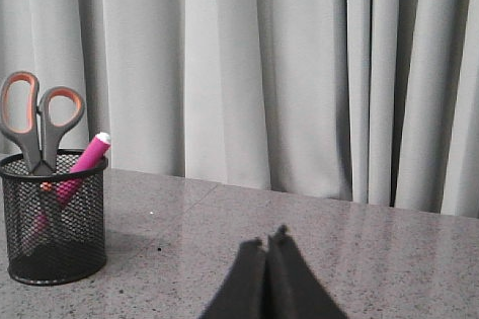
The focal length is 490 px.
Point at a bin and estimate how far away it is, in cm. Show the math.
Position in the image: (51, 223)
Opposite edges: (52, 175), (63, 283)
Size in the image = √((63 − 52)² + (283 − 175)²) = 109 px
Physical size ≈ 9.5 cm
Depth = focal length × physical size / size in the image = 490 × 9.5 / 109 = 42.7 cm
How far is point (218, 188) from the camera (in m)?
0.687
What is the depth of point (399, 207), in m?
0.683
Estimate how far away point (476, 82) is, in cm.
60.5
